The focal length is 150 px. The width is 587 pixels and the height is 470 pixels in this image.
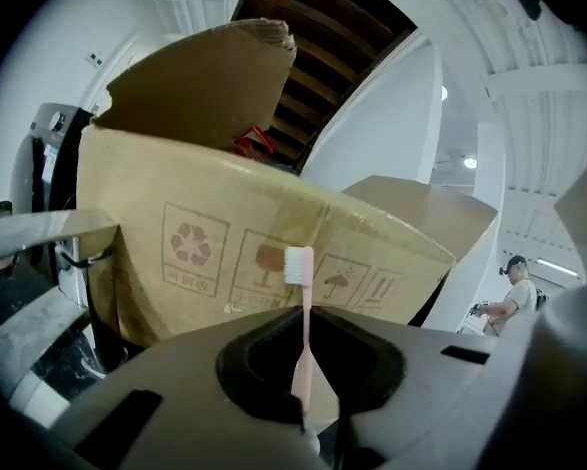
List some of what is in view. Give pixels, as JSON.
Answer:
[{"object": "pink toothbrush", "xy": [302, 379]}]

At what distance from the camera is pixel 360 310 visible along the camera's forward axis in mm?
149

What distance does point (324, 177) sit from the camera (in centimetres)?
126.6

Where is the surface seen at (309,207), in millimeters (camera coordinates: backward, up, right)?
(-100, 19, 11)

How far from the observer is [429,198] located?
13.26 inches

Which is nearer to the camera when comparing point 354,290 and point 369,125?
point 354,290

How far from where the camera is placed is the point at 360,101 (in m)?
1.106

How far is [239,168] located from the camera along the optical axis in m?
0.089

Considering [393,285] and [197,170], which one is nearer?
[197,170]

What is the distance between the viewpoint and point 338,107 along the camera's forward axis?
1.160 metres

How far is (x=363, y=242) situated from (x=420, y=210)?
350mm

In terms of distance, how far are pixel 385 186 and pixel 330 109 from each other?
50.30 inches

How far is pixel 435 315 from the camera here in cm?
74.5

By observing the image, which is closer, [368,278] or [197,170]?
[197,170]

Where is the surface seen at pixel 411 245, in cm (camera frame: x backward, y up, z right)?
(-12.9, -1.1, 12.0)

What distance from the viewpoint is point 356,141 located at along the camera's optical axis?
3.121 feet

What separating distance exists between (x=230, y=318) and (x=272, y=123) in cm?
186.4

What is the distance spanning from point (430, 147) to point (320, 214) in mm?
734
